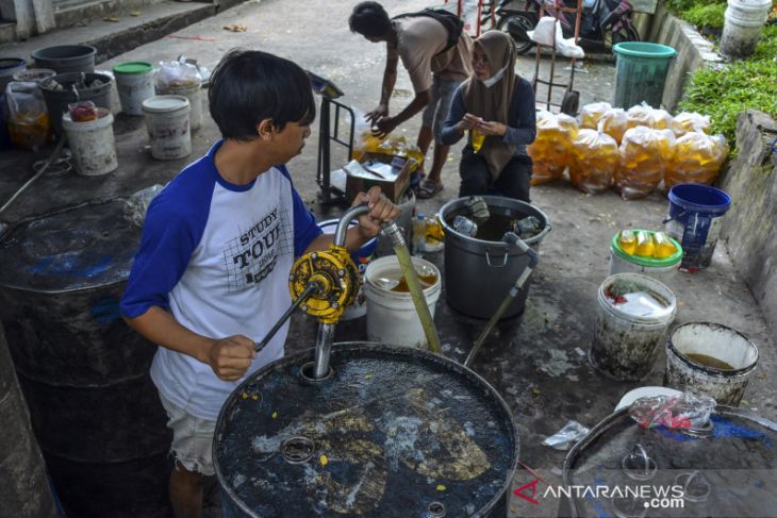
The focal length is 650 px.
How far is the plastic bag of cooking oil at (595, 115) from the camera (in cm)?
631.6
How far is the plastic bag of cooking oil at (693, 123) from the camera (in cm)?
595.7
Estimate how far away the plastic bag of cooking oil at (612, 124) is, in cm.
616.0
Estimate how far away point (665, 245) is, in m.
4.043
